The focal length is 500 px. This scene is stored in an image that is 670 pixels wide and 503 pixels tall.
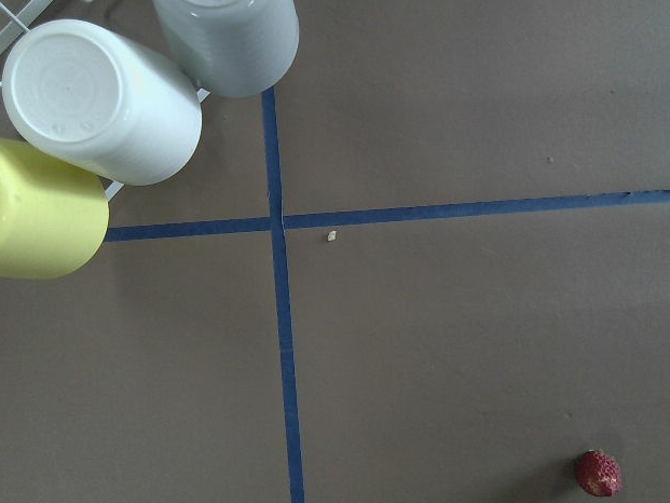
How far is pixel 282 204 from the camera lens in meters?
0.361

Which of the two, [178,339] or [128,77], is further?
[178,339]

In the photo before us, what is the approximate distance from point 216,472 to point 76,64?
28.2 cm

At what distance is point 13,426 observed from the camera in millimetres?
352

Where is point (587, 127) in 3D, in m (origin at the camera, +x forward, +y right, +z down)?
(0.375, 0.188, -0.092)

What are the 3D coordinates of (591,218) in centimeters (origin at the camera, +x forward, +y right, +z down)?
(37.5, 19.1, -2.5)

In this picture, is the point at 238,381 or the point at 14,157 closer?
the point at 14,157

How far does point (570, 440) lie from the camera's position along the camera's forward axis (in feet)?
1.224

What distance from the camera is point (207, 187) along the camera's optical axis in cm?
36.0

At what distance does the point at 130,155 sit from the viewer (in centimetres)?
22.8

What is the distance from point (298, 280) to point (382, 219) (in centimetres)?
7.5

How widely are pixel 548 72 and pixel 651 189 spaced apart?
0.384ft

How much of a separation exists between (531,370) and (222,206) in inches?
10.09

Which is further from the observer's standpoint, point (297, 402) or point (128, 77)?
point (297, 402)

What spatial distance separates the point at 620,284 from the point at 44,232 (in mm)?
378

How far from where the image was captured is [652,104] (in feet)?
1.238

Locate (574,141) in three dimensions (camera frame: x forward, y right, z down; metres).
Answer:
(0.374, 0.178, -0.082)

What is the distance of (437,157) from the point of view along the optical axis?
1.209 ft

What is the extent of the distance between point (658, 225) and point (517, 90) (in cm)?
14.8

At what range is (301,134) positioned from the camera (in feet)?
1.192

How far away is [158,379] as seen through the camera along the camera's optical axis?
35.7 cm
